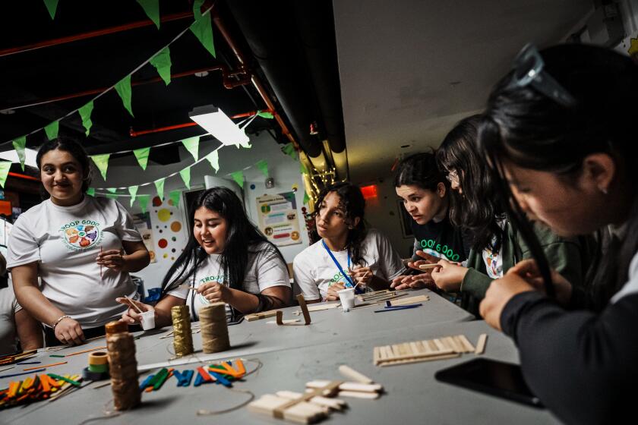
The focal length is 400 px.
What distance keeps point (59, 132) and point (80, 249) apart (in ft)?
13.7

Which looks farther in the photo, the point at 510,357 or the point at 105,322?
the point at 105,322

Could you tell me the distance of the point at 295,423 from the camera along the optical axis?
2.22 ft

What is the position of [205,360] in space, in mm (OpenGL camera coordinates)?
(-352, -460, -1225)

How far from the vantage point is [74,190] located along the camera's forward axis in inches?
88.6

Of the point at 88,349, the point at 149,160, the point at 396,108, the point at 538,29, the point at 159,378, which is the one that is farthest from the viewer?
the point at 149,160

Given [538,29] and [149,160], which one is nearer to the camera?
[538,29]

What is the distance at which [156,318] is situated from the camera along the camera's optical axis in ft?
6.86

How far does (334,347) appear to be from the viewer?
1.12 meters

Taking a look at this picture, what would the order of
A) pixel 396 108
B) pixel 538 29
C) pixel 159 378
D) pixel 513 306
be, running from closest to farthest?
pixel 513 306 → pixel 159 378 → pixel 538 29 → pixel 396 108

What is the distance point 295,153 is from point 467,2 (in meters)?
4.10

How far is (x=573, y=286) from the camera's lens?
1.04m

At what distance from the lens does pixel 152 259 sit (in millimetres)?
6934

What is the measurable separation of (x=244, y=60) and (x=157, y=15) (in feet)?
4.75

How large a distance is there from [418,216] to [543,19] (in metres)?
2.68

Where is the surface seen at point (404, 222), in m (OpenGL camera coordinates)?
(2.51, -0.30, -11.63)

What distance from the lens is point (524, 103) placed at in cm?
70

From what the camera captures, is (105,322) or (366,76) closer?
(105,322)

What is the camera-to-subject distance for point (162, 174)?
7148mm

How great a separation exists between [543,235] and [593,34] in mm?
3321

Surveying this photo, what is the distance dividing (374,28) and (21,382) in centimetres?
334

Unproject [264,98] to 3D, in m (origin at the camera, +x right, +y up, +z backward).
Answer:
(-0.58, 1.23, -4.25)

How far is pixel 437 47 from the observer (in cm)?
399
